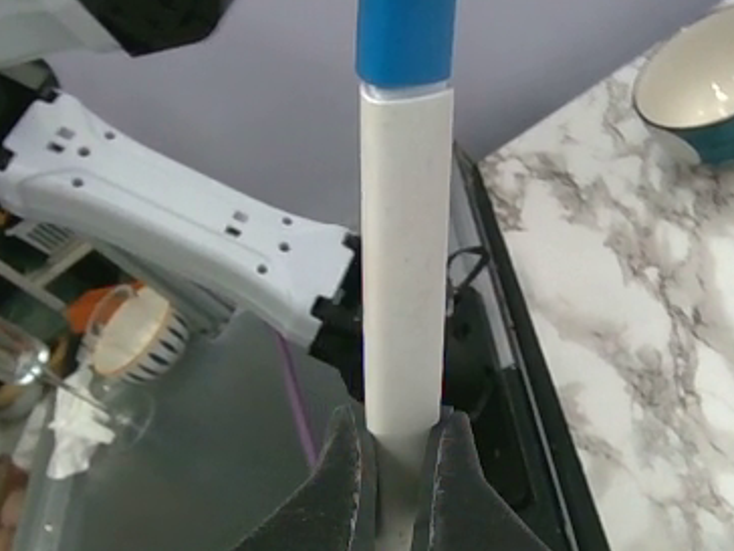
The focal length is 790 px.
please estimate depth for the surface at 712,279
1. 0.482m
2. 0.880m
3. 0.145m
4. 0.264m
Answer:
1
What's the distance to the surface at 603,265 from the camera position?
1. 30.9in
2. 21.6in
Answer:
2
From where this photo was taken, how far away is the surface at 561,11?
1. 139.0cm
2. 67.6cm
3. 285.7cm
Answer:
2
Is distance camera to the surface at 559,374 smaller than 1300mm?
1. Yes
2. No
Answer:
1
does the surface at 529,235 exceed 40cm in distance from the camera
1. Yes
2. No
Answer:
1
